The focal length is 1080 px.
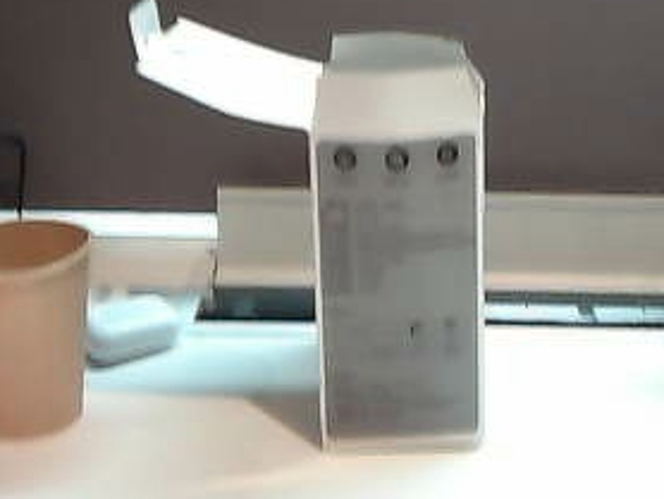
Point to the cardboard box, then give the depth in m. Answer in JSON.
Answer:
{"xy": [397, 237], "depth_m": 0.495}

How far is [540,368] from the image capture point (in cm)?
61.8

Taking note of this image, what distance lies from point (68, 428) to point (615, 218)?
38.7 cm

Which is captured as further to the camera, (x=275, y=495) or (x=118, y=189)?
(x=118, y=189)

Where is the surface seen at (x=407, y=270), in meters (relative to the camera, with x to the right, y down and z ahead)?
(0.035, 0.010, 0.502)

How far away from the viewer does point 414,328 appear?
1.686 ft

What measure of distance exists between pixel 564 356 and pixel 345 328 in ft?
0.57

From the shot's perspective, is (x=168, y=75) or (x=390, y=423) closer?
(x=168, y=75)

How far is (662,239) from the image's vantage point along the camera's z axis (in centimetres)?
74.1

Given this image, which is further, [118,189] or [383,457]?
[118,189]

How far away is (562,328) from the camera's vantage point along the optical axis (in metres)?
0.66

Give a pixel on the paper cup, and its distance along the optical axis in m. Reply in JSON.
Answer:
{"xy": [15, 321], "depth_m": 0.527}

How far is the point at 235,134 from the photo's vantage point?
30.10 inches

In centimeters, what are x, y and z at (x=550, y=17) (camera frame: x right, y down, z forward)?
(14.7, -15.6, 71.3)

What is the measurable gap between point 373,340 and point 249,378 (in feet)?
0.39

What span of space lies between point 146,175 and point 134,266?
6.8cm

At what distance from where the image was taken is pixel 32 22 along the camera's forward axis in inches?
29.24

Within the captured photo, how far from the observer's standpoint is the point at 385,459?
0.53 m

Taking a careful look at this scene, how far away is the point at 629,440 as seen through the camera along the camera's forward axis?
546 mm
